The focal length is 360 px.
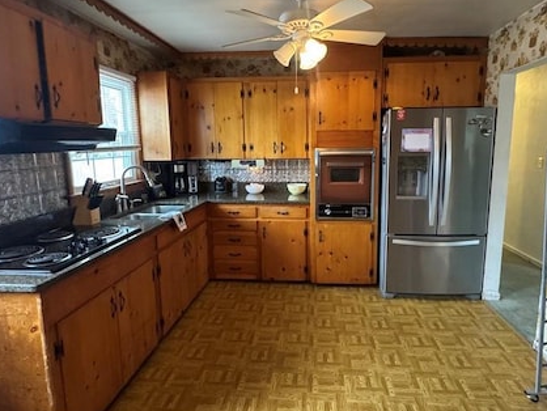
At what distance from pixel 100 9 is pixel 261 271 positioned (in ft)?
8.74

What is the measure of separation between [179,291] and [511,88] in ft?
10.9

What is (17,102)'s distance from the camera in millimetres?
1886

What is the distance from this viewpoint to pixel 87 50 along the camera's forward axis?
2.40 metres

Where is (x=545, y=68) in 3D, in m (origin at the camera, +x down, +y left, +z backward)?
(-1.59, -3.15, -3.84)

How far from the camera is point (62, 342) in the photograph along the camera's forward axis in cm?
174

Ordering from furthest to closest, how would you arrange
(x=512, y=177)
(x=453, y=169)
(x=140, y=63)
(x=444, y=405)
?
(x=512, y=177) → (x=140, y=63) → (x=453, y=169) → (x=444, y=405)

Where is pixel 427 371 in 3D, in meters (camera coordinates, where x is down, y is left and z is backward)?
(1.09, -1.03, -2.33)

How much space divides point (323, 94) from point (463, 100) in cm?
132

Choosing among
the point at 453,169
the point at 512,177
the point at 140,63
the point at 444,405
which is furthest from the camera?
the point at 512,177

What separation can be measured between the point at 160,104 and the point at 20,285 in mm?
2401

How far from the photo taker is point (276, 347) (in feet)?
8.78

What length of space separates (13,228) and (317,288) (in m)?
2.56

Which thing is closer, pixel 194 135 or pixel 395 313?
pixel 395 313

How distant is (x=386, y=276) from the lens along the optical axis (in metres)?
3.37

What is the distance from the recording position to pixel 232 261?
12.7 feet

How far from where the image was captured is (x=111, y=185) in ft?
10.8

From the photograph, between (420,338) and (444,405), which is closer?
(444,405)

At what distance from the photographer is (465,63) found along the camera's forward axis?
3.14 metres

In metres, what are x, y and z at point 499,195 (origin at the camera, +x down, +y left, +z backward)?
(-0.09, -2.07, -3.11)

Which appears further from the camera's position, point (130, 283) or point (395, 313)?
point (395, 313)

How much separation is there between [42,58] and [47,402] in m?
1.75

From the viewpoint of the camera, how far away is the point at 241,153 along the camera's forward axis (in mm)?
3873
